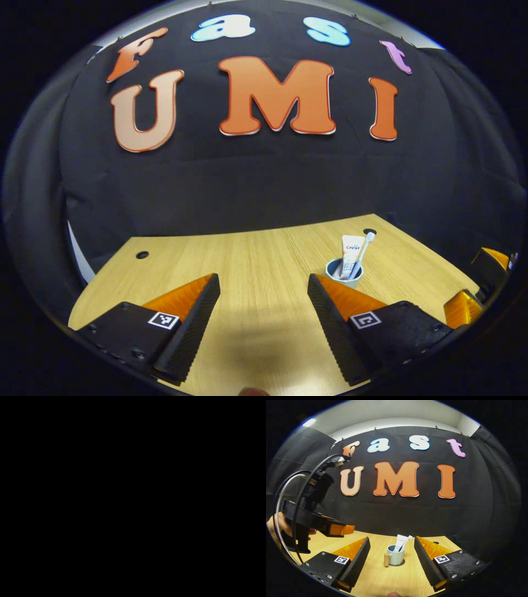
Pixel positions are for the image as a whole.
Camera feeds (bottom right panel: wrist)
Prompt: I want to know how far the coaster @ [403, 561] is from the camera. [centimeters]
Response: It's roughly 32.5 centimeters from the lens.

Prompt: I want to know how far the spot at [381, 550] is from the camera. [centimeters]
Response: It's roughly 44.4 centimeters from the lens.

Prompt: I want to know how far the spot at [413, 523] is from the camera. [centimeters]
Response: It's roughly 63.7 centimeters from the lens.

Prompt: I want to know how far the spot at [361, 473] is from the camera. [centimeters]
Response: It's roughly 68.1 centimeters from the lens.

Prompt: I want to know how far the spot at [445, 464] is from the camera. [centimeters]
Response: It's roughly 56.5 centimeters from the lens.

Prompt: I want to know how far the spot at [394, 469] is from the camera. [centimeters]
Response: It's roughly 63.3 centimeters from the lens.

